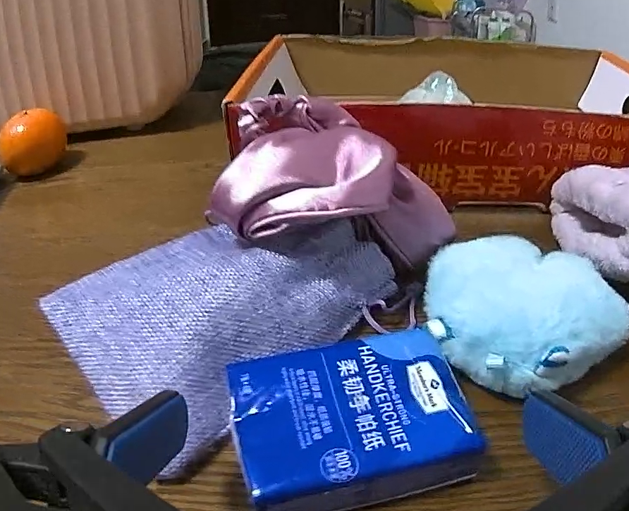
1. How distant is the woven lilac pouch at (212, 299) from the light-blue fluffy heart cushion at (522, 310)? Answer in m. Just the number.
0.116
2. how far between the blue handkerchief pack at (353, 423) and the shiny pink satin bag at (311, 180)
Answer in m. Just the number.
0.103
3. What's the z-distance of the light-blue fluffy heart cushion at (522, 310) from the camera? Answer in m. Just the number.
0.181
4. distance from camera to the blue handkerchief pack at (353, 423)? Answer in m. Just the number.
0.157
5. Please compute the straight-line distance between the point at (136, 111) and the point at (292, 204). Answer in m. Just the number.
0.304
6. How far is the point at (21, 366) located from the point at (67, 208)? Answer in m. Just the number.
0.161
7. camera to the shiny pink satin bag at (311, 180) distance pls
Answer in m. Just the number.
0.217
